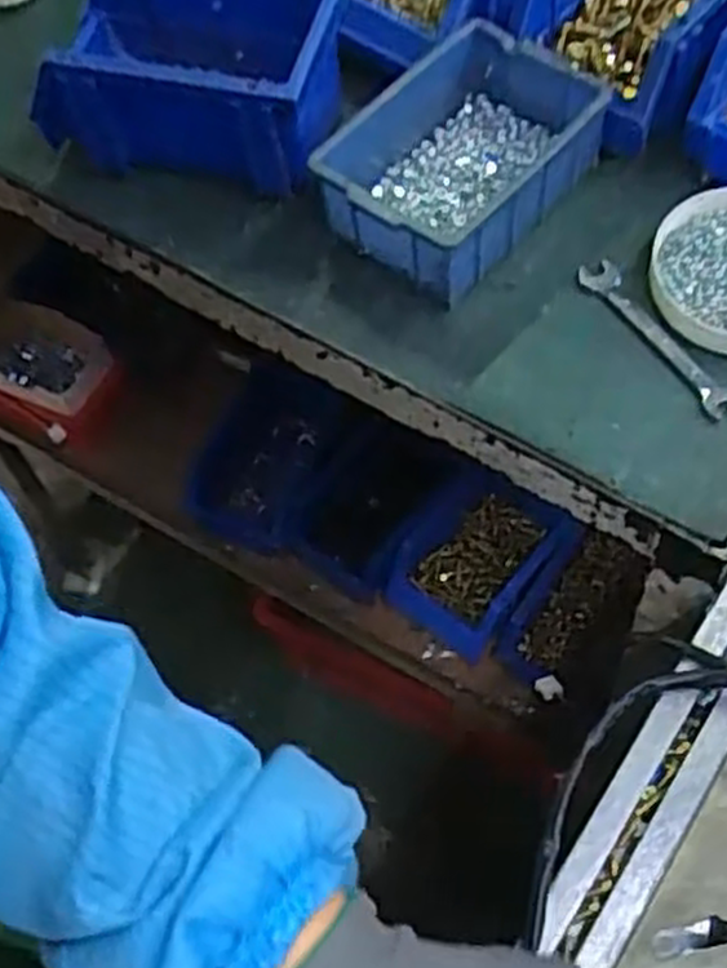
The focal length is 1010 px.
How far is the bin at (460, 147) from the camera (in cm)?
59.2
